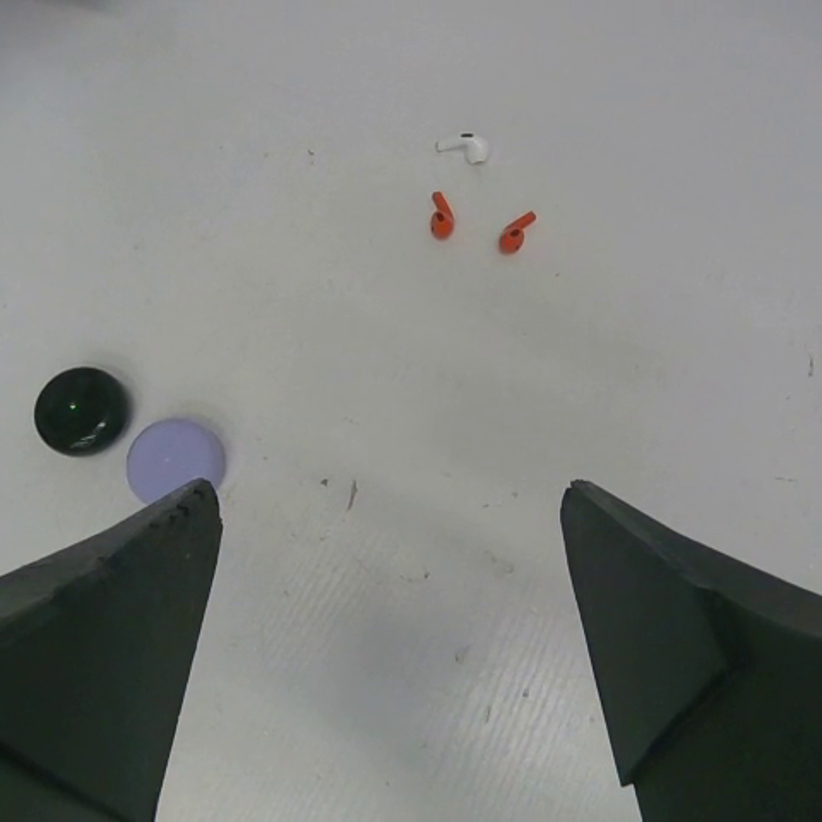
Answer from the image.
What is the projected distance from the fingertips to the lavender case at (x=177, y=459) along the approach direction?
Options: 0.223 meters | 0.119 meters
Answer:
0.119 meters
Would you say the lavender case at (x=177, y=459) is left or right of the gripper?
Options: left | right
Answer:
left
